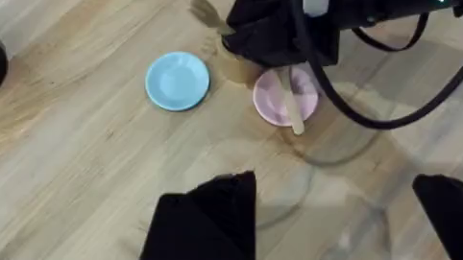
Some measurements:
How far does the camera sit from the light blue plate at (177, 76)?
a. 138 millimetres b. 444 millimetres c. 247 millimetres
b
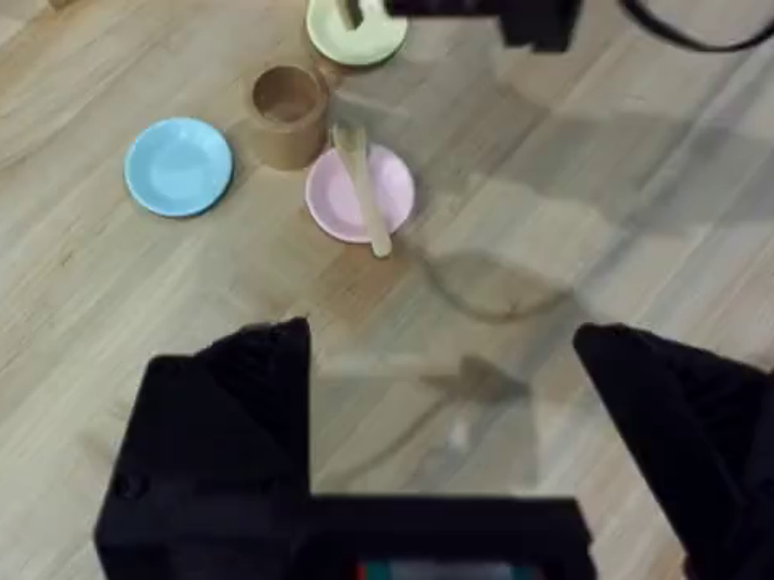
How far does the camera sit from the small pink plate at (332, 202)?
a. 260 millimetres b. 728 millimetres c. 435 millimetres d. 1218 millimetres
c
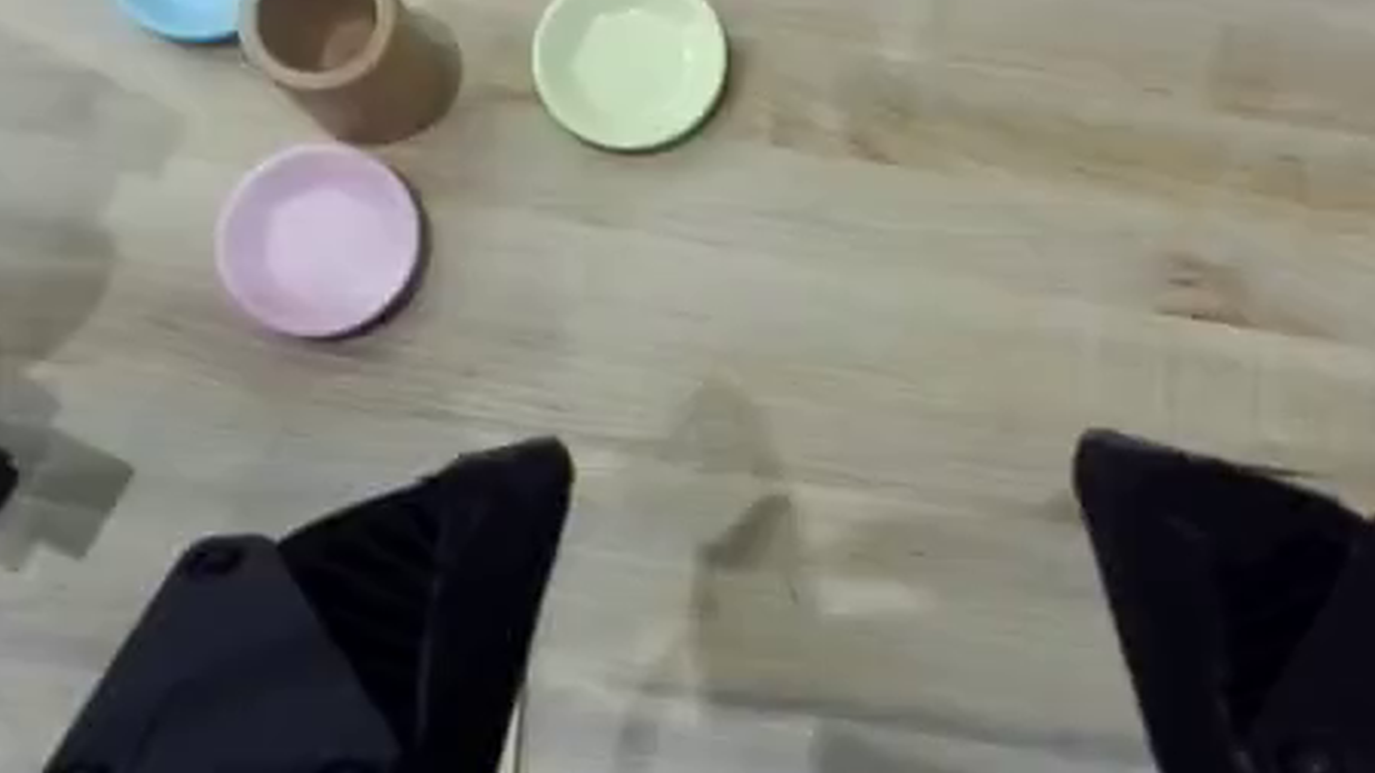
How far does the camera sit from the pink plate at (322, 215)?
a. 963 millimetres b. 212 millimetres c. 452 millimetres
c
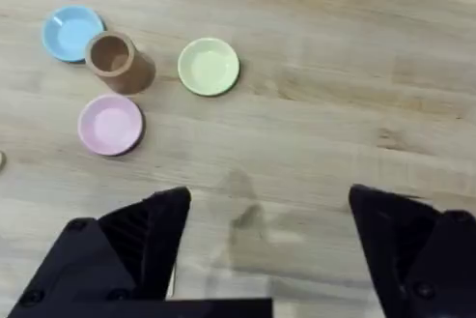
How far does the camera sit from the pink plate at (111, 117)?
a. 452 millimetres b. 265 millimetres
a
